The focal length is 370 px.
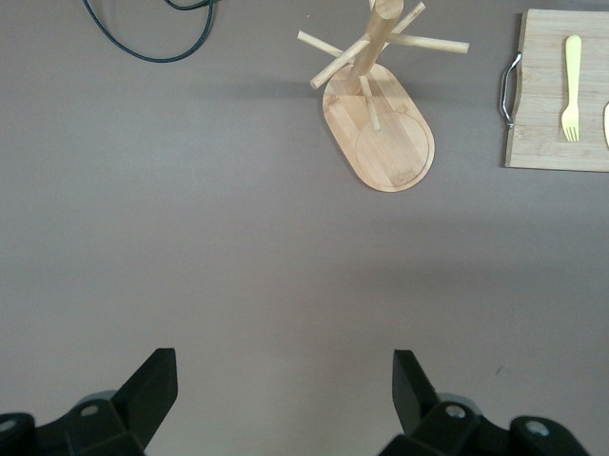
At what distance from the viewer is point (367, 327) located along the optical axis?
64.8cm

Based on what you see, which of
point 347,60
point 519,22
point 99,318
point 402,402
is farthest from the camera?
point 99,318

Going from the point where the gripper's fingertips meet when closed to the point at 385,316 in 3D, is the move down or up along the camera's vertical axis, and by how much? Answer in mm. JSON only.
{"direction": "down", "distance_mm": 86}

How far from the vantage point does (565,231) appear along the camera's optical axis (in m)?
0.622

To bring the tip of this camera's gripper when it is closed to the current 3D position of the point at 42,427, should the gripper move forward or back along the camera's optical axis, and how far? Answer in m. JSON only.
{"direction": "back", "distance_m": 0.059}

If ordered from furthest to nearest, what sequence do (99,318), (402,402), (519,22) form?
(99,318)
(519,22)
(402,402)

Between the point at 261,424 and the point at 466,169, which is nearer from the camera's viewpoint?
the point at 466,169

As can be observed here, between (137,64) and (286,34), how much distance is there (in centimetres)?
24.7

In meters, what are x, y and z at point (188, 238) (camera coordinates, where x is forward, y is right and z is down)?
(0.630, -0.203, 0.012)

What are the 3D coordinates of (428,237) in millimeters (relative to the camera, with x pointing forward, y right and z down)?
(626, 206, 10)

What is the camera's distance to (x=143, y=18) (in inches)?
22.99

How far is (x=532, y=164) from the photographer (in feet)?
1.950

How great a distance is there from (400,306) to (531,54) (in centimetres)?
45.3

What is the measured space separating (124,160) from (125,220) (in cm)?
10.2

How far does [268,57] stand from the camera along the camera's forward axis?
590mm

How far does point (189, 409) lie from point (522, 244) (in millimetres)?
661

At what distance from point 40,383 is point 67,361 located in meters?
0.068

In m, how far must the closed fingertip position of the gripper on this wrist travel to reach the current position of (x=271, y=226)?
0.469

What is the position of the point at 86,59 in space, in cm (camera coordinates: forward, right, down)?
(59.3, -35.9, -28.1)

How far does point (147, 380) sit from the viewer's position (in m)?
0.123

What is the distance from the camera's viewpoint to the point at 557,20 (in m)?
0.562

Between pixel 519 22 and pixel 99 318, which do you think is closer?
pixel 519 22

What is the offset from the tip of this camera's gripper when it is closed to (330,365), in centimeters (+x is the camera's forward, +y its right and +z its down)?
(49.4, 5.2, 17.6)

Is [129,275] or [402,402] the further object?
[129,275]

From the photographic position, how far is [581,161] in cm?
59.4

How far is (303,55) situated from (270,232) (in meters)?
0.292

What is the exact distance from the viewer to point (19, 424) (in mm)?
97
